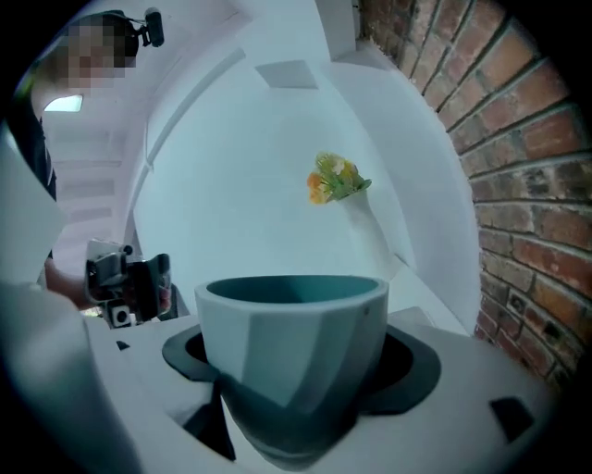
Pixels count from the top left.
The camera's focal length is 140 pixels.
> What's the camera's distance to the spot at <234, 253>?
roughly 64.1 cm
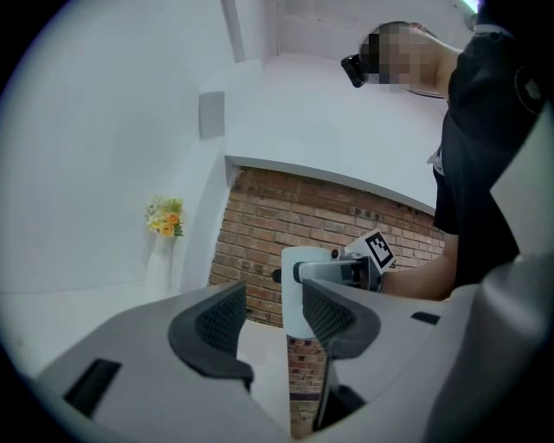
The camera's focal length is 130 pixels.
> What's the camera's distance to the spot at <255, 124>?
roughly 50.5 cm
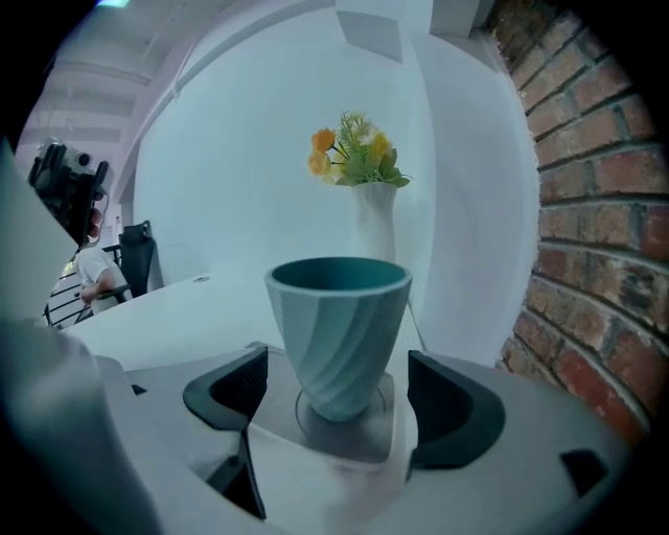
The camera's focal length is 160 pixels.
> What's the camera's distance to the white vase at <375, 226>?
roughly 24.9 cm
